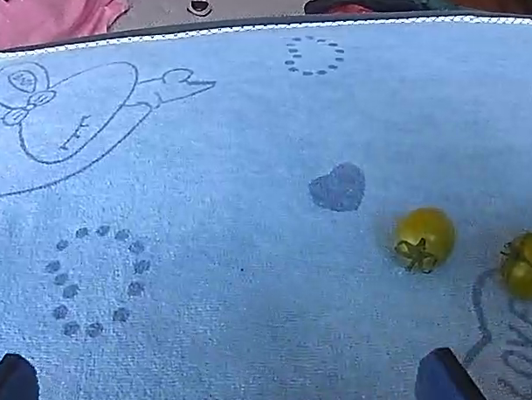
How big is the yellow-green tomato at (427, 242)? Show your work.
Real span ≈ 2.7 cm
Opposite edges: (406, 214), (442, 262)
Apparent span = √((442 - 406)² + (262 - 214)²) = 60 px
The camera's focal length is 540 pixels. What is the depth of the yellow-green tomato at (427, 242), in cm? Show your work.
Distance from the camera = focal length · real span / apparent span = 540 · 2.7 / 60 = 24.3 cm
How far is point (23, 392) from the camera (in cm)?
10.7
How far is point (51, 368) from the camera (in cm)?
21.0
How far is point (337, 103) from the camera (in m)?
0.347
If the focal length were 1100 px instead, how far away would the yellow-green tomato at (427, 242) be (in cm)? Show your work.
Distance from the camera = focal length · real span / apparent span = 1100 · 2.7 / 60 = 49.5 cm
